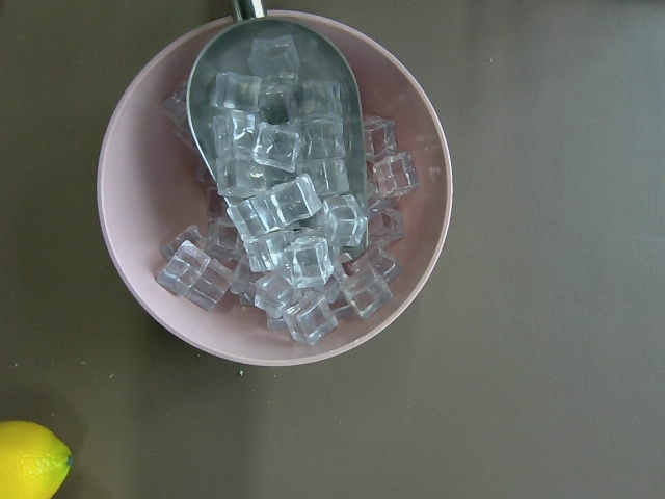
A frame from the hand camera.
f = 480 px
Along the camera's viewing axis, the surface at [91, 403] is 36.6 cm out.
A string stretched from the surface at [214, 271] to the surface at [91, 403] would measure 16.1 cm.
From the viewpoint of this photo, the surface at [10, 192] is 36.7 cm away.
